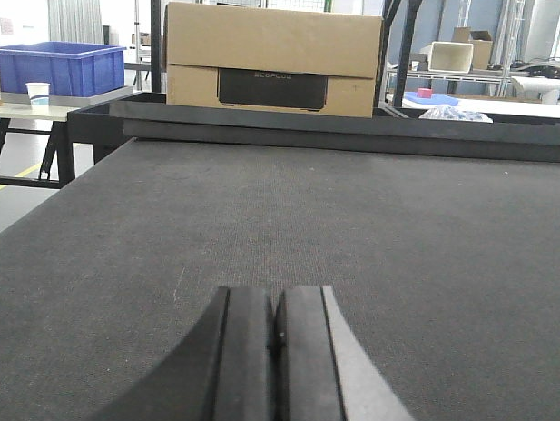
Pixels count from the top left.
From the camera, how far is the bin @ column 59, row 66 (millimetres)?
~1387 millimetres.
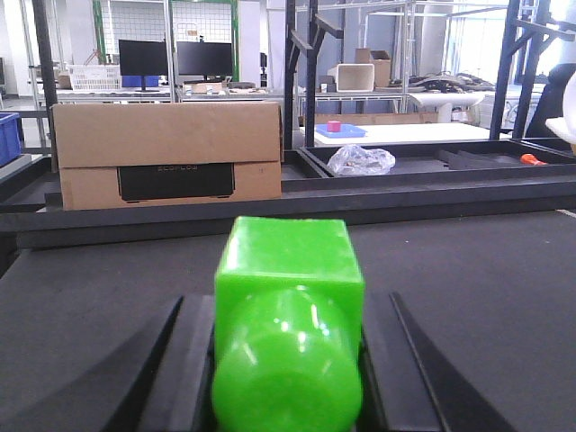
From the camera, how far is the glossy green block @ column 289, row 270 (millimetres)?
~91 millimetres.
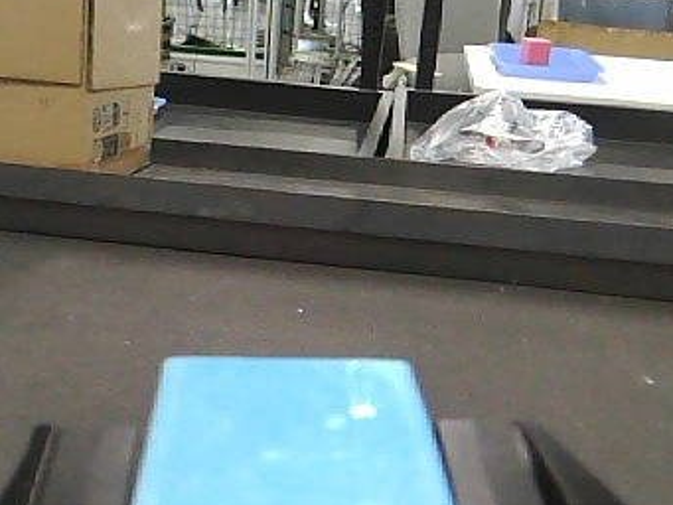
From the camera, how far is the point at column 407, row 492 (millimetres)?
~91 millimetres.
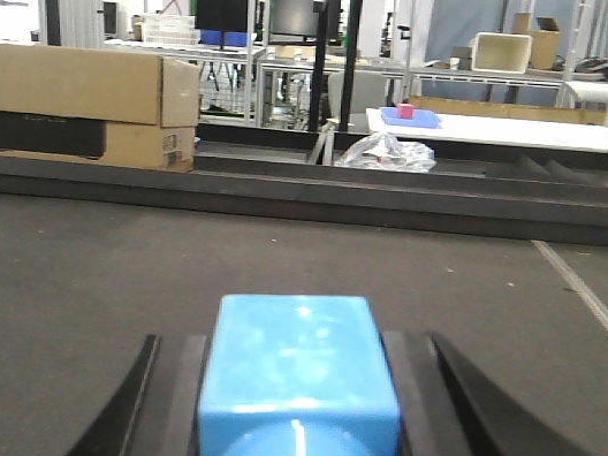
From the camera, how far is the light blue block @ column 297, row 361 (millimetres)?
~93 millimetres.
